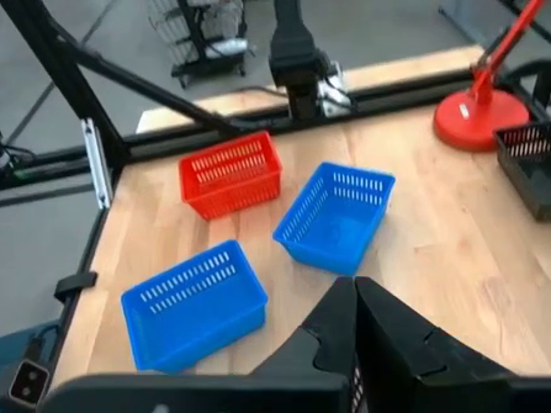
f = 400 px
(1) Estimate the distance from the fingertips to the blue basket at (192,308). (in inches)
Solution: 17.3 in
